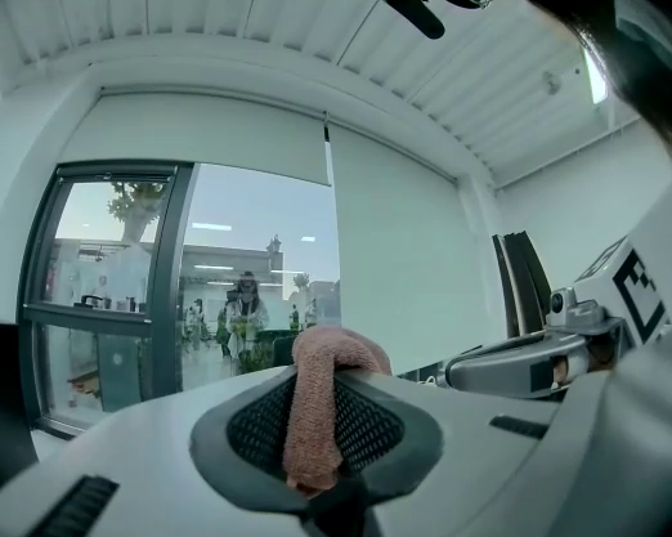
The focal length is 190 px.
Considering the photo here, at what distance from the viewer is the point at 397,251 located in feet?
4.305

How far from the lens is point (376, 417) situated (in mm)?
65

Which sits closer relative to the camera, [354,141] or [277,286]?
[277,286]

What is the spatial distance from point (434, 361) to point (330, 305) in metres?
0.894

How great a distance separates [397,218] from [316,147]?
756 mm

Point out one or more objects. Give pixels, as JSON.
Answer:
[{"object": "cloth", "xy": [328, 370]}]

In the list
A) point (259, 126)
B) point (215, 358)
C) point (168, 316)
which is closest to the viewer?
point (168, 316)

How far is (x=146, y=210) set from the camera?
71.1 centimetres

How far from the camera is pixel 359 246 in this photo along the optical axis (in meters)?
1.178

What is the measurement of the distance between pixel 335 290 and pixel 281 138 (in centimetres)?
101.8

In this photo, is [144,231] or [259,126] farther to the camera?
[259,126]

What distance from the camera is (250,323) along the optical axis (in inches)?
35.67

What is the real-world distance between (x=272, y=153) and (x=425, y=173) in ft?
4.896

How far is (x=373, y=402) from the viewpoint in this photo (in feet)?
0.223

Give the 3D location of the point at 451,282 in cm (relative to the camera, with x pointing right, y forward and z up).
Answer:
(96.3, 153.8, -11.3)

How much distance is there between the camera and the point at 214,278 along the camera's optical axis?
863mm

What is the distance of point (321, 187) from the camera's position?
120.7 centimetres

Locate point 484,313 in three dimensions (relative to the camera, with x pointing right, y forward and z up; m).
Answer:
(1.513, 1.740, -0.439)
